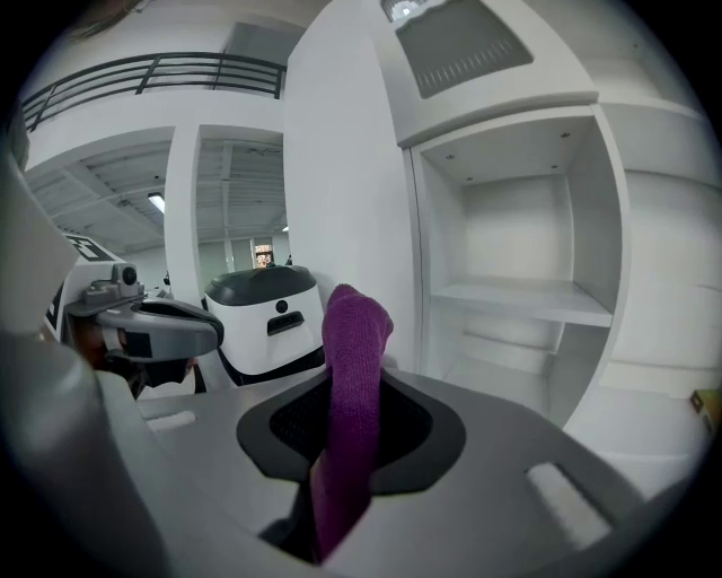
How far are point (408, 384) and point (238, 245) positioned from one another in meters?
6.832

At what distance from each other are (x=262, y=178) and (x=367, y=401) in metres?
3.308

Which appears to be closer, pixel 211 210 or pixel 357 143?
pixel 357 143

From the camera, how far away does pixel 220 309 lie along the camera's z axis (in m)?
0.552

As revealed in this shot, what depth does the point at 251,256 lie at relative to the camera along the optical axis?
18.233 feet

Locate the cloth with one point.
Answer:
[357,339]

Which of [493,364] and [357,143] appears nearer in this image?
[493,364]

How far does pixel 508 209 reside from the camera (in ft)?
0.998

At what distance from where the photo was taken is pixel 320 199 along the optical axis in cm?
91.0

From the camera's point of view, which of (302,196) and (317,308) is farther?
(302,196)

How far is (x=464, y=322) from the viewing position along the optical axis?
426 millimetres

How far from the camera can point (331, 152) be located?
0.760m

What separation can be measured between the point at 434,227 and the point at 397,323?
1.520 ft

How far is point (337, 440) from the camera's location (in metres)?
0.066

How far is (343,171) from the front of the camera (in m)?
0.717

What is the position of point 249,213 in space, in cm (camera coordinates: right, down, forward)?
(-282.7, -181.9, 381.0)

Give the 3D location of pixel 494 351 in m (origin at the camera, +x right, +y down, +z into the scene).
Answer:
(0.366, 0.183, 0.370)

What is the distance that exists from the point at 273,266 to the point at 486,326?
772 mm
